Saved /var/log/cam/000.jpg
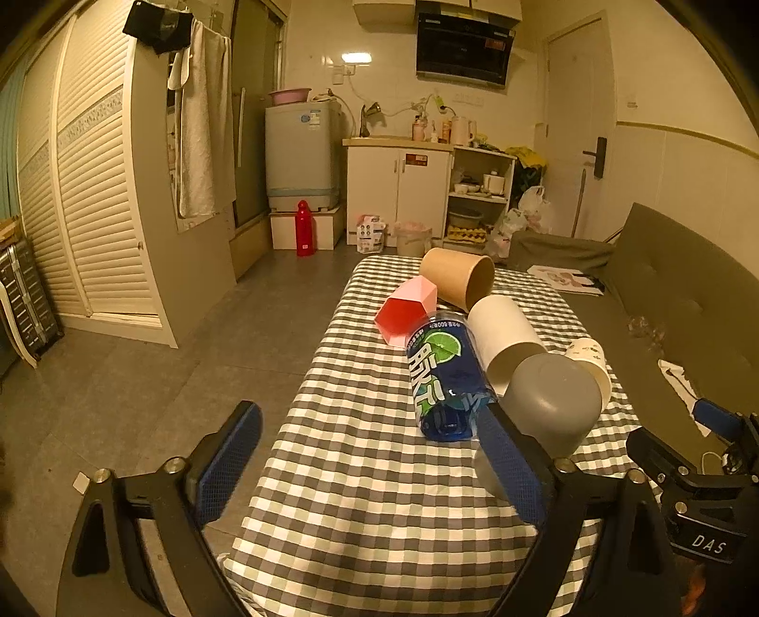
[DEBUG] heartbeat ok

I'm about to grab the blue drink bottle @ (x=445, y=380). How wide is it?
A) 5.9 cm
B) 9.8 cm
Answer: A
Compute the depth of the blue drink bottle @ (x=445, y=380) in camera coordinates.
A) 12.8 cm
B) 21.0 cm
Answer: B
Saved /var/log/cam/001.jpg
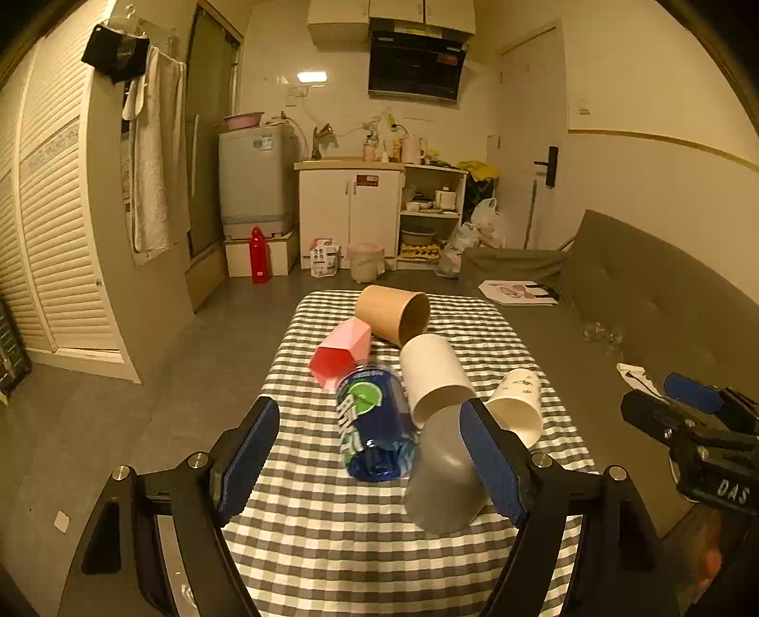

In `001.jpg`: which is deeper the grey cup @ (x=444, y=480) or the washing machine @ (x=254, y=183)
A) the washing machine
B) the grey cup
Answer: A
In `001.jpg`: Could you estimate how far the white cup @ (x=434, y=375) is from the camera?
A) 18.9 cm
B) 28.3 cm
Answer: B
